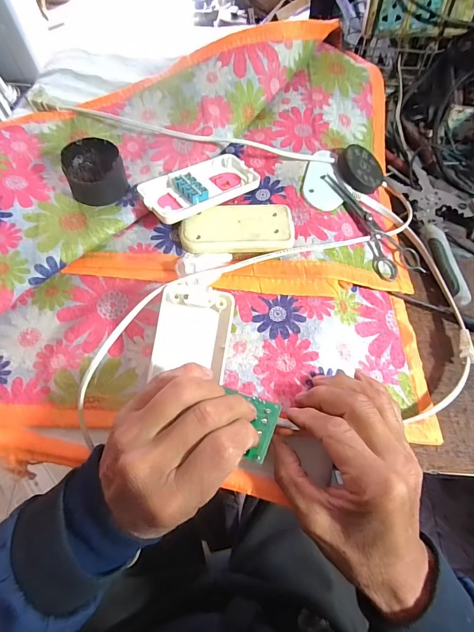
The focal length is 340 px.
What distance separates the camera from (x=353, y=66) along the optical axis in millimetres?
464

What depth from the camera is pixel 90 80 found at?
46.1 cm

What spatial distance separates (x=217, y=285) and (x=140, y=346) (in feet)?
0.31

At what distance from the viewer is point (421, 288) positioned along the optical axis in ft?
1.23

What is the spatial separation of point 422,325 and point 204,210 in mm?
255

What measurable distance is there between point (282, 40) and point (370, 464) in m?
0.47

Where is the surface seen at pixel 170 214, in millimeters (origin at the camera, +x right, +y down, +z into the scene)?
(-66, -101, 339)

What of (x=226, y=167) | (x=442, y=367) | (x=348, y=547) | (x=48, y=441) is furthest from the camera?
(x=226, y=167)

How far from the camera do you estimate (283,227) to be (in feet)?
1.14

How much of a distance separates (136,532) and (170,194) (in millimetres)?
306

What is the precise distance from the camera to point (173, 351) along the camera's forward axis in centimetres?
28.4

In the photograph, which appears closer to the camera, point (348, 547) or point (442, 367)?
point (348, 547)

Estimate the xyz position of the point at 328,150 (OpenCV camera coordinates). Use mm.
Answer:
(109, -198, 406)

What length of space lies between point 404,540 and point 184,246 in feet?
0.97

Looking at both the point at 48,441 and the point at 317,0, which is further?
the point at 317,0

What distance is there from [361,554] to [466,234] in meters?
0.37

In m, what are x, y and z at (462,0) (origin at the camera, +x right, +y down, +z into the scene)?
(0.284, -0.396, 0.428)

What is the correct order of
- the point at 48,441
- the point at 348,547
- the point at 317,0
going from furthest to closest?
1. the point at 317,0
2. the point at 48,441
3. the point at 348,547

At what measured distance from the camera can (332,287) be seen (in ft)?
1.11

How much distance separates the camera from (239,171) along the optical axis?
1.312 feet

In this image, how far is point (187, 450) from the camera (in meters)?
0.20

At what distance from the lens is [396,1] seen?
435mm

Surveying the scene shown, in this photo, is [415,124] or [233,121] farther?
[415,124]
